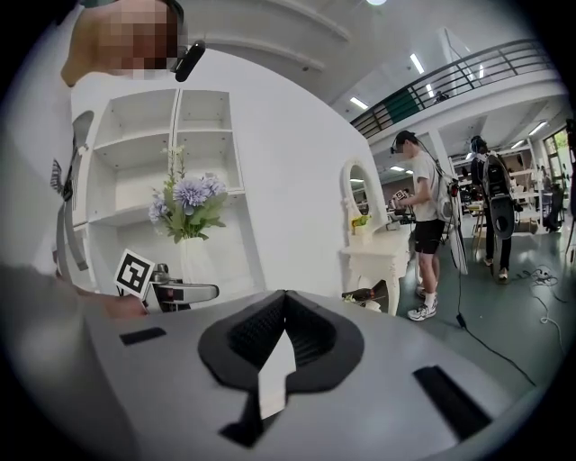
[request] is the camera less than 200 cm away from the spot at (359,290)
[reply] yep
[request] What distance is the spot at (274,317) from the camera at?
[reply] 8.8 cm
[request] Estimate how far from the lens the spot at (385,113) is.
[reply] 271.7 cm
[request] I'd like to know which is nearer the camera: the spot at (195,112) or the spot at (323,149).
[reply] the spot at (195,112)
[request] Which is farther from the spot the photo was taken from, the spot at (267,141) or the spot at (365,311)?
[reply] the spot at (267,141)
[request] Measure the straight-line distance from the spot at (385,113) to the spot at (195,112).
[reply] 472.1 cm
